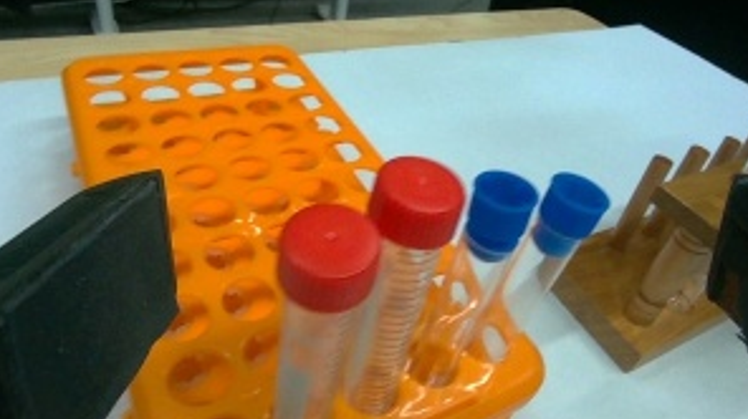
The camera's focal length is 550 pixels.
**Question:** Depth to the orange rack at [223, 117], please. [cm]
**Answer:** 26.9 cm

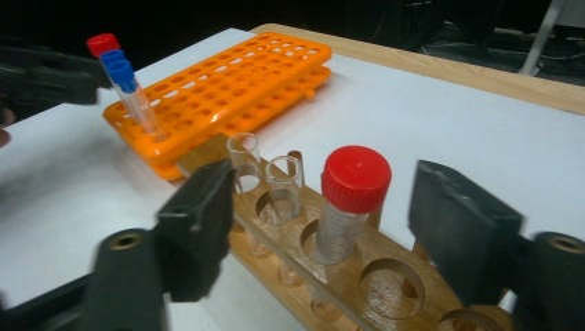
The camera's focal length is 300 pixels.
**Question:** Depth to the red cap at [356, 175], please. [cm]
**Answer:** 8.9 cm

